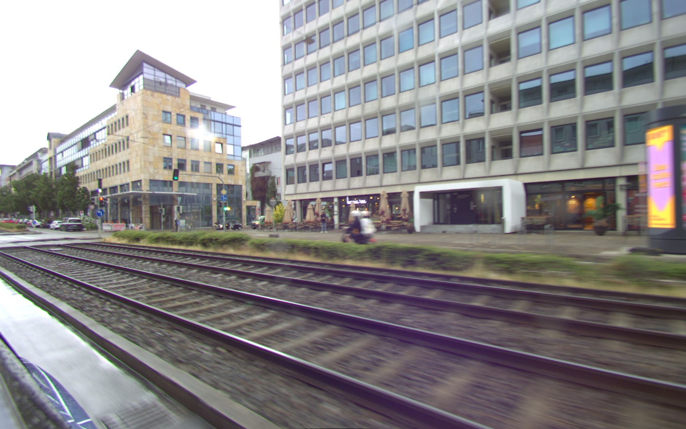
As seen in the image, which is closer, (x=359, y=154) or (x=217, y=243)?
(x=217, y=243)

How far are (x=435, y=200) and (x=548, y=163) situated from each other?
7.89 m

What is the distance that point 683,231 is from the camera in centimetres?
1126

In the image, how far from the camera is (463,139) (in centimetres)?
2697

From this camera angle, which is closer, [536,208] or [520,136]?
[520,136]

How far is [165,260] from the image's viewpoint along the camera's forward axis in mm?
14369

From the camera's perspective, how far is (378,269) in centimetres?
917

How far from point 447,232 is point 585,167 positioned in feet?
29.6

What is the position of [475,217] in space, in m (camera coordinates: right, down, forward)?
(9.81, 0.33, 25.40)

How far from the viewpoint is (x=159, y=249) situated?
18036 millimetres

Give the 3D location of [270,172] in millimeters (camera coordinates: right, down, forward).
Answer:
(-13813, -8176, 73289)

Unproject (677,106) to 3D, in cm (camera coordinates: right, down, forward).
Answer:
(1083, -330, 1137)

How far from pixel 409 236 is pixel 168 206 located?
41036mm

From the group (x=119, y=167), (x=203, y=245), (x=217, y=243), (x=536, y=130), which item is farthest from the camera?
(x=119, y=167)

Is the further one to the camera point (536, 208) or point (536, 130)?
point (536, 208)

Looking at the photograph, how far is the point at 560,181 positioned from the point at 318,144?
21.9 m

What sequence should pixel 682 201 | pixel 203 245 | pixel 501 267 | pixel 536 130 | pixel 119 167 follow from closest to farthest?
pixel 501 267, pixel 682 201, pixel 203 245, pixel 536 130, pixel 119 167

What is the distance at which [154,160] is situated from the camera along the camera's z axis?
5089 centimetres

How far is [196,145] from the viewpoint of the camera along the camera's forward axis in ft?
183

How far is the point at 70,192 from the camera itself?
6003 cm

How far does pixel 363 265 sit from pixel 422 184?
20.7 m

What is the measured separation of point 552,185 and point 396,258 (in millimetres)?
19988

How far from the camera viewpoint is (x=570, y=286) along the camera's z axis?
6.68m
